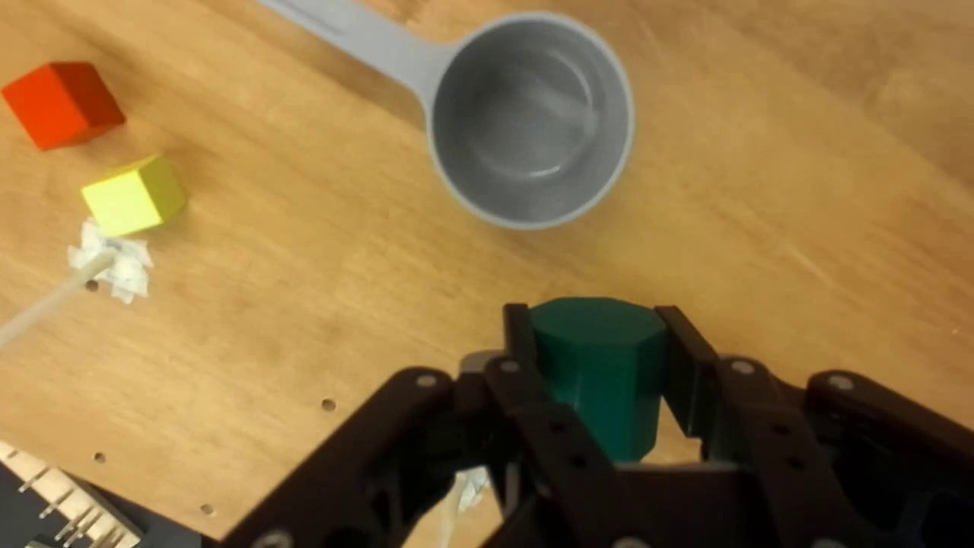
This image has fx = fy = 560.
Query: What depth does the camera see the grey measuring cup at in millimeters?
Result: 257 mm or so.
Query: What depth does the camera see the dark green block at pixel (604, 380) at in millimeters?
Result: 140 mm or so.
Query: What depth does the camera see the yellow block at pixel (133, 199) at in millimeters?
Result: 287 mm or so.
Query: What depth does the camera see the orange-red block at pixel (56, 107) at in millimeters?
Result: 272 mm or so.
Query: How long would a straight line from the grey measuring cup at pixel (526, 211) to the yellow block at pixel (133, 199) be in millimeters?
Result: Straight line: 202 mm.
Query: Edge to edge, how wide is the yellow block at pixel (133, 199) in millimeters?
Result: My estimate is 32 mm.
